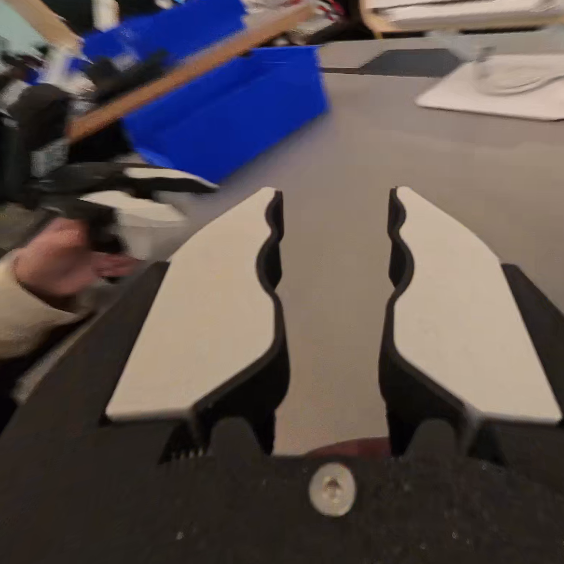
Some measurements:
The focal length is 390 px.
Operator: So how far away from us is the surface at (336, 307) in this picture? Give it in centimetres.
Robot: It's about 32.2cm away.
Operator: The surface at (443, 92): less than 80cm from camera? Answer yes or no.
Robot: yes
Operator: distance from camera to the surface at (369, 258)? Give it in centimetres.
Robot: The camera is 34.2cm from the surface at (369, 258).
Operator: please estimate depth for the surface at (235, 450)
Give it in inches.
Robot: The surface at (235, 450) sits about 2.5in away.
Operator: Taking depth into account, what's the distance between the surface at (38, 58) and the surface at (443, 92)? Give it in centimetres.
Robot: Somewhere around 183.0cm.
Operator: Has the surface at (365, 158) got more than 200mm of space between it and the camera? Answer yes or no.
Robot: yes
